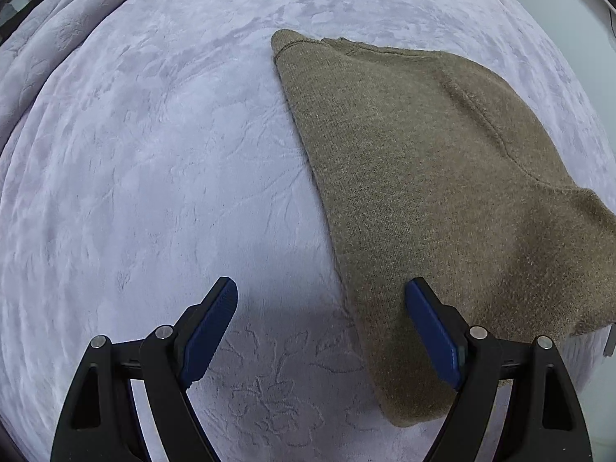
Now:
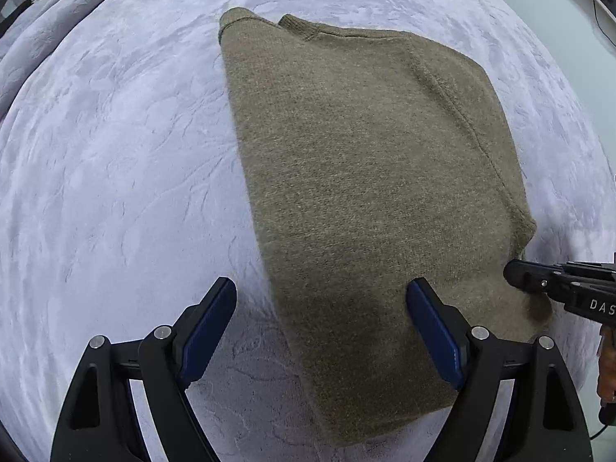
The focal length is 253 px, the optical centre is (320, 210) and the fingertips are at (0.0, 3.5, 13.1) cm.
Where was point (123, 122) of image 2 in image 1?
[184, 124]
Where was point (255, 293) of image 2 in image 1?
[338, 295]
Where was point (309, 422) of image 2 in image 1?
[378, 407]
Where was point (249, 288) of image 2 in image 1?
[334, 291]
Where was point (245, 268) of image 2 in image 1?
[330, 273]
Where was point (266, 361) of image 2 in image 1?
[345, 355]
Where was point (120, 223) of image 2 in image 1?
[191, 230]
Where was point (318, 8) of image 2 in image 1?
[372, 22]
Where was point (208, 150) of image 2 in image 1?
[286, 161]
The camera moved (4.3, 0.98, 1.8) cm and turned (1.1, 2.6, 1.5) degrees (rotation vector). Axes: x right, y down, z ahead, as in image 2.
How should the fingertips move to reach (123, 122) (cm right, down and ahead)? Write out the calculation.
Match in image 1: (184, 124)
Lens distortion: too large to triangulate
Depth ≈ 14.9 cm
Right of the camera ≈ -15.8 cm
Down from the camera ≈ -7.1 cm
Offset = (right, down, depth) - fingertips = (-15.8, -7.1, 14.9) - (0.0, 3.5, 13.1) = (-15.8, -10.6, 1.8) cm
Between the fingers? no
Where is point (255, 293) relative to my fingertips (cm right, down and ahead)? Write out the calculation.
Match in image 1: (338, 295)
Lens distortion: small
Corrected for the turn = (338, 295) rotated by (-1.1, -2.6, -1.5) degrees = (329, 300)
Disparity in x = 329 - 255 = 74 px
Pixels from centre = 329 - 320 = 9 px
Depth = (focal length × move right - pixels from centre × move ahead) / disparity = (253 × 4.3 - 9 × 1.8) / 74 = (1087.9 - 16.2) / 74 = 1071.7 / 74 = 14.5 cm
Right of the camera ≈ -3.9 cm
Down from the camera ≈ 5.0 cm
Offset = (right, down, depth) - fingertips = (-3.9, 5.0, 14.5) - (0.0, 3.5, 13.1) = (-3.9, 1.5, 1.4) cm
Between the fingers? no
